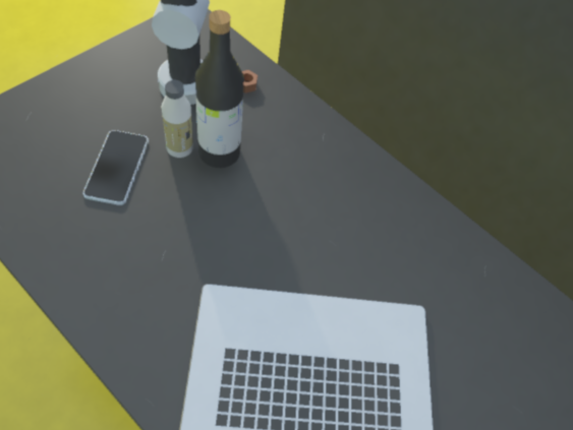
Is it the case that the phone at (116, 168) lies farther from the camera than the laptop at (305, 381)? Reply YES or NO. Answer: YES
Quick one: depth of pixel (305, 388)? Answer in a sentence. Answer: I'd estimate 32.2 inches.
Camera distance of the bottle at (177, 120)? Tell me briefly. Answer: 37.2 inches.
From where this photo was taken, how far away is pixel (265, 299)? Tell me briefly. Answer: Approximately 34.9 inches.
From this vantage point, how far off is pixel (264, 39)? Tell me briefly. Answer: 85.2 inches, roughly.
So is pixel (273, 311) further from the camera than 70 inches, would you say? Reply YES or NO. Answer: NO
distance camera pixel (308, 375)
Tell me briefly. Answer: Somewhere near 32.7 inches.
